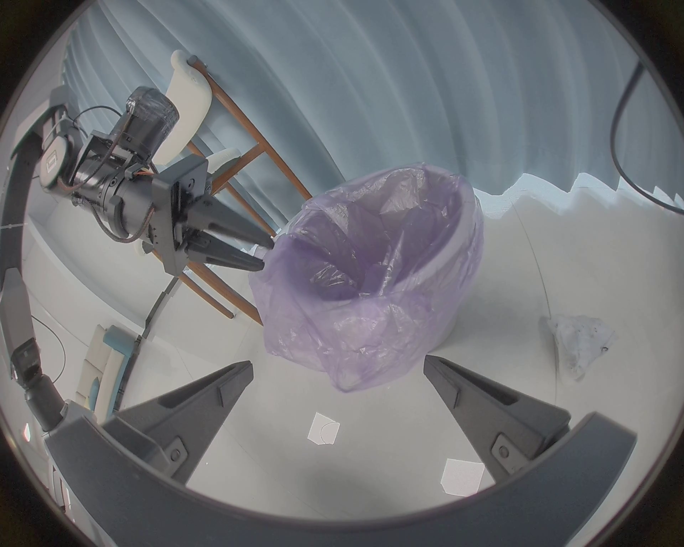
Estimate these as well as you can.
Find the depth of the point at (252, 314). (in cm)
41.4cm

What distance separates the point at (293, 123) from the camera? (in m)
0.439m

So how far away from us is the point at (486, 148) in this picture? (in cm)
28.7cm

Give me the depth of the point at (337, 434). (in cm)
25.9cm

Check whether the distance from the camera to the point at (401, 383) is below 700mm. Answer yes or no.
yes

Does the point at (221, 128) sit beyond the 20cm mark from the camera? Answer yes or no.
yes

